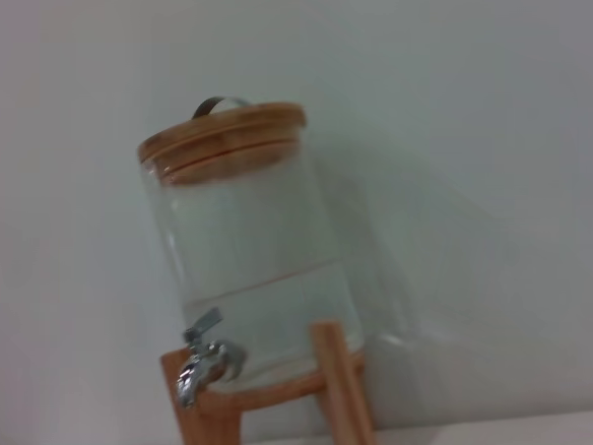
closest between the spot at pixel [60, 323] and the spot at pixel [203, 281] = The spot at pixel [203, 281].
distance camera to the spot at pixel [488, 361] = 56.6cm.
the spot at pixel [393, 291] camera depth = 60.4cm.
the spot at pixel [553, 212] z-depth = 52.3cm.
